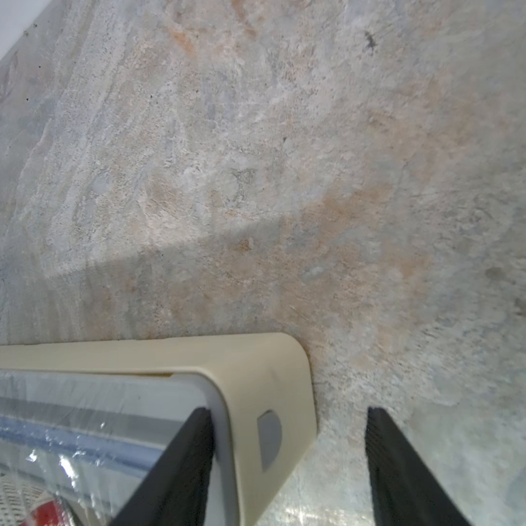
Counting only the direction the gripper points, the plastic wrap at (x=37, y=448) is ahead of the jaw tips by 3 centimeters.
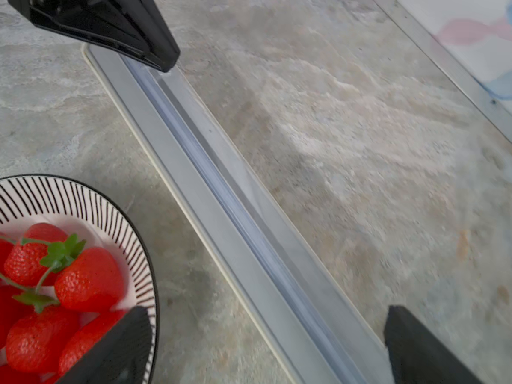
Counting only the direction the gripper points, the strawberry plate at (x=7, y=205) is ahead of the jaw tips by 11 centimeters.
